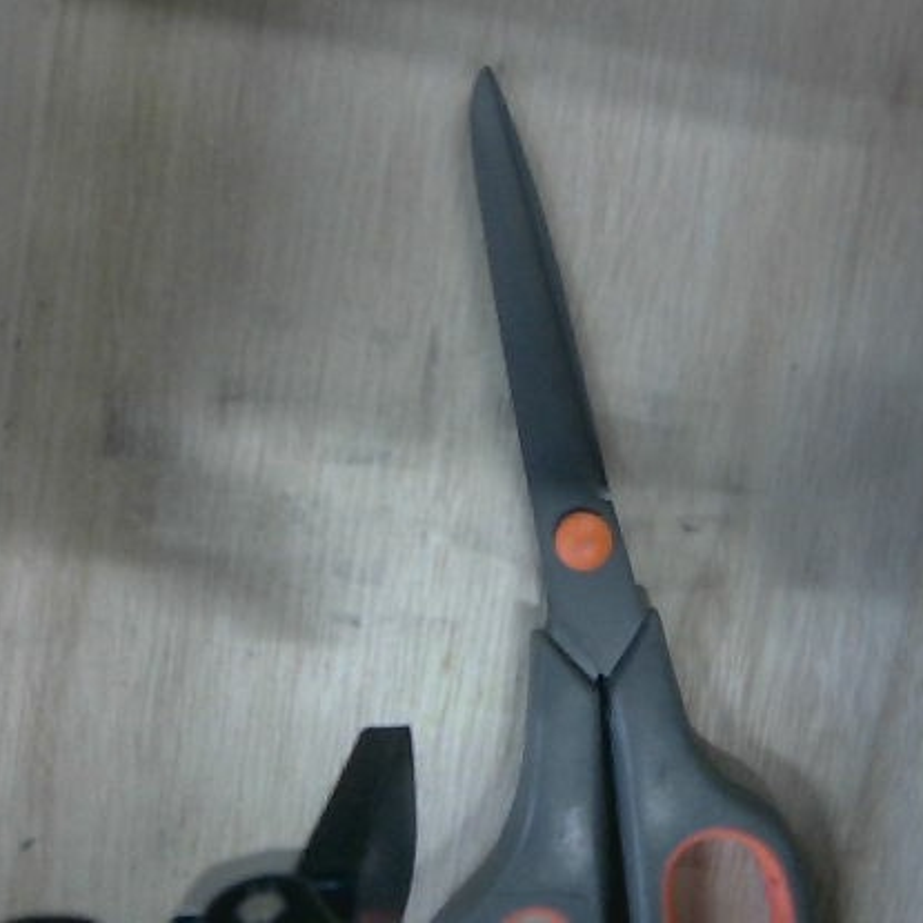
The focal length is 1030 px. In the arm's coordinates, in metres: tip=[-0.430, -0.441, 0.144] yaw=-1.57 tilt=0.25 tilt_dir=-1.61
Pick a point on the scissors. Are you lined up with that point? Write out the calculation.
Scissors: pixel (619, 795)
Spot straight below the gripper: (639, 714)
Gap right in the image ≈ -0.003 m
Gap up in the image ≈ -0.015 m
Image right, in the arm's axes = (cos(yaw), sin(yaw)) = (cos(-1.57), sin(-1.57)) = (0.001, -1.000)
Image up, in the arm's axes = (-sin(yaw), cos(yaw)) = (1.000, 0.001)
Move = gap right × image right + gap up × image up = -0.003 × (0.001, -1.000) + (-0.015) × (1.000, 0.001) = (-0.015, 0.003) m
Target = tip + move = (-0.430, -0.441) + (-0.015, 0.003) = (-0.445, -0.438) m
Distance to move = √((-0.015)² + 0.003²) = 0.015 m
Lined up (within 0.02 m)? 0.015 < 0.02, so yes
